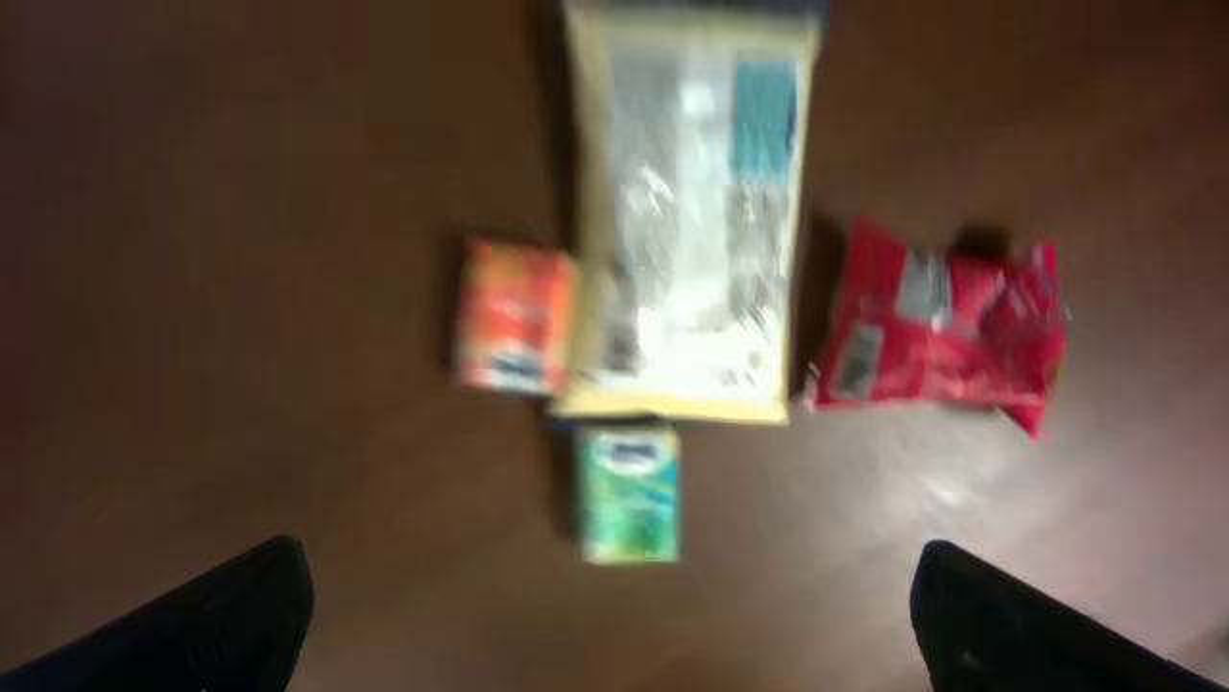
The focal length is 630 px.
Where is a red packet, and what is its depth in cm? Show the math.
Location: (513, 323)
Edges: (505, 391), (524, 246)
Span in pixels = √((524 − 505)² + (391 − 246)²) = 146 px
Actual span ≈ 7.8 cm
Distance from the camera = focal length × actual span / span in pixels = 630 × 7.8 / 146 = 33.7 cm
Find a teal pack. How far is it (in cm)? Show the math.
Location: (628, 454)
Edges: (627, 430), (631, 562)
Span in pixels = √((631 − 627)² + (562 − 430)²) = 132 px
Actual span ≈ 7.8 cm
Distance from the camera = focal length × actual span / span in pixels = 630 × 7.8 / 132 = 37.2 cm
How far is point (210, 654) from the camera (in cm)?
7.3
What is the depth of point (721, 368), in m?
0.340
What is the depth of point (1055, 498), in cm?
39.9
